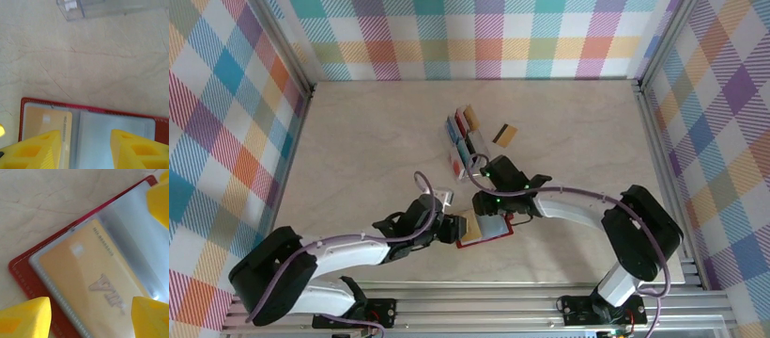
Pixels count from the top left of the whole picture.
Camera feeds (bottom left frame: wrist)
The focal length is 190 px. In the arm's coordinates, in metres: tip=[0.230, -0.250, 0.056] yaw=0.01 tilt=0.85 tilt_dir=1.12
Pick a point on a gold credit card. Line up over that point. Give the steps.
Gold credit card: at (92, 283)
Spot straight below the gripper: (70, 303)
Error right in the image ≈ 0.016 m
Error up in the image ≈ 0.013 m
Image right, in the arm's axes = (cos(yaw), sin(yaw)) = (cos(0.01), sin(0.01)) = (1.000, 0.010)
Image up, in the arm's axes = (-sin(yaw), cos(yaw)) = (-0.010, 1.000)
Move = error right * image right + error up * image up = 0.016 * (1.000, 0.010) + 0.013 * (-0.010, 1.000) = (0.016, 0.013) m
New position = tip + move = (0.230, -0.250) + (0.016, 0.013) = (0.246, -0.237) m
Length of the move = sqrt(0.016^2 + 0.013^2) = 0.021 m
Lined up to begin with (within 0.02 m)? 0.021 >= 0.02, so no
